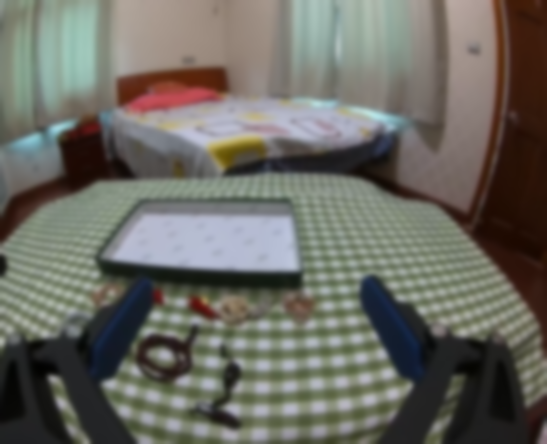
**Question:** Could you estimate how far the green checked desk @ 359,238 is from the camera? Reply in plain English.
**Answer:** The depth of the green checked desk @ 359,238 is 0.46 meters.

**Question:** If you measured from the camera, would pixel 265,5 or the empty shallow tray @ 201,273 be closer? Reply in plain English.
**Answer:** Between pixel 265,5 and the empty shallow tray @ 201,273, the one that comes first in depth is the empty shallow tray @ 201,273.

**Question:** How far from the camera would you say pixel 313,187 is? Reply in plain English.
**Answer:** By my estimate, pixel 313,187 is 0.70 meters from the camera.

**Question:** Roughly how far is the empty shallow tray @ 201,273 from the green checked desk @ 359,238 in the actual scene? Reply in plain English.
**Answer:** Straight-line distance, the empty shallow tray @ 201,273 to the green checked desk @ 359,238: 0.29 meters.

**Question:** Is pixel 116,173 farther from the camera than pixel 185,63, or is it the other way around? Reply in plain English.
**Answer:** Looking at pixel 116,173 and pixel 185,63, the one further back is pixel 185,63.

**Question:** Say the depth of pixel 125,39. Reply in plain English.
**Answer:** The range from the camera to pixel 125,39 is 1.73 meters.

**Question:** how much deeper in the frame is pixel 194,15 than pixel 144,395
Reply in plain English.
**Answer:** The depth of pixel 194,15 exceeds that of pixel 144,395 by 1.89 meters.

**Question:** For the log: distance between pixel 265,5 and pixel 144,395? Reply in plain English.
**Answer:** A straight line from pixel 265,5 to pixel 144,395 would be 2.94 meters long.

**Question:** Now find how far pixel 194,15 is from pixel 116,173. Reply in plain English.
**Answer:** The distance from pixel 116,173 to pixel 194,15 is 2.09 meters.

